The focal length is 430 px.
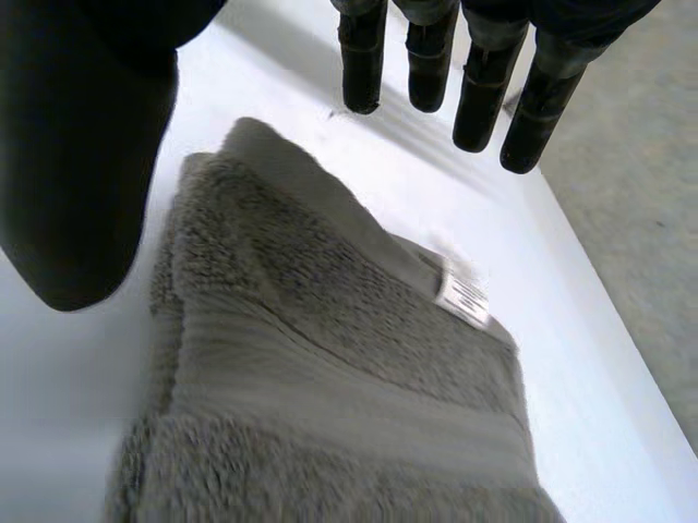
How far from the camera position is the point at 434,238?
0.33 metres

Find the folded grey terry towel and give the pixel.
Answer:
(328, 369)

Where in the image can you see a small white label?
(467,296)

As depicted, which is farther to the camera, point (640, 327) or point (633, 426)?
point (640, 327)

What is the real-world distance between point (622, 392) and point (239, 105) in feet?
1.49

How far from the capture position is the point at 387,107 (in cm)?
41.0

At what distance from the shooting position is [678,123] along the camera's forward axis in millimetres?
595

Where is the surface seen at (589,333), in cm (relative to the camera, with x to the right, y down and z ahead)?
(26.4, 8.2, 46.2)

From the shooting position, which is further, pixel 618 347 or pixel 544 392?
pixel 618 347

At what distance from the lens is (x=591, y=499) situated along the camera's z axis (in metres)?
0.29

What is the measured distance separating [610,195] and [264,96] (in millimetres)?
580

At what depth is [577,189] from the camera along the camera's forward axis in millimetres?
683

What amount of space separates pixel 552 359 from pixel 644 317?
304 millimetres

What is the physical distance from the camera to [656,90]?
629mm

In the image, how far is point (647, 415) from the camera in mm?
452

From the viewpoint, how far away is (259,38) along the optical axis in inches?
12.16

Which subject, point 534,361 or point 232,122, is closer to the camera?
point 232,122

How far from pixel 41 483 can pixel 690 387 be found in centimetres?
64.7

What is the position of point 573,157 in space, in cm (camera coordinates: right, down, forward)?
(37.5, -16.5, 70.2)
